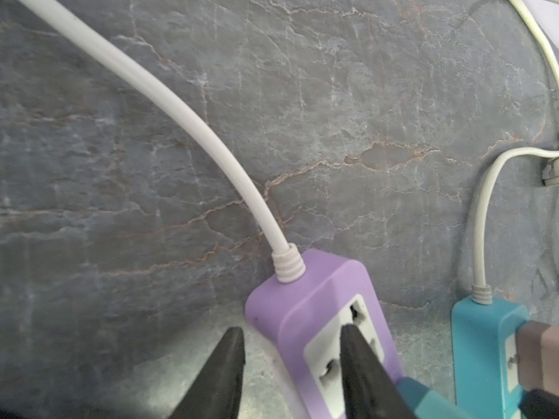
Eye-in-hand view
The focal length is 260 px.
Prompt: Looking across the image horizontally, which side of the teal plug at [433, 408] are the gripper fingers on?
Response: left

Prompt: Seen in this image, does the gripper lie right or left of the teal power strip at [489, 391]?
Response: left

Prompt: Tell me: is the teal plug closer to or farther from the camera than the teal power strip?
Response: closer

